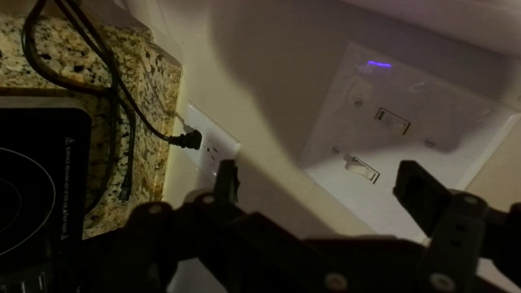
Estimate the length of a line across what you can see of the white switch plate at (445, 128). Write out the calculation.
True size ≈ 12.3 cm
Edge pixels: (319, 116), (470, 181)
Size in pixels = √((470 - 319)² + (181 - 116)²) = 164 px
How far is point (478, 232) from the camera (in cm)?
9.0
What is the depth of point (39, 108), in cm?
37.8
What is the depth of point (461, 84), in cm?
19.0
